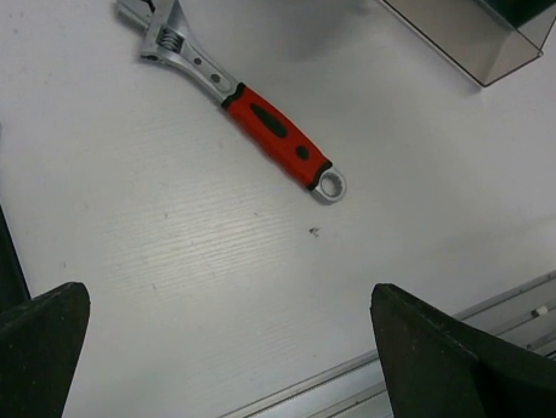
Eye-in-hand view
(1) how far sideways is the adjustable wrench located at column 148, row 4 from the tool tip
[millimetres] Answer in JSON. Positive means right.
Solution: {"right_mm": -75}
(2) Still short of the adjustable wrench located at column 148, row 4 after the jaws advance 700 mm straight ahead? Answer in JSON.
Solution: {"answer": false}
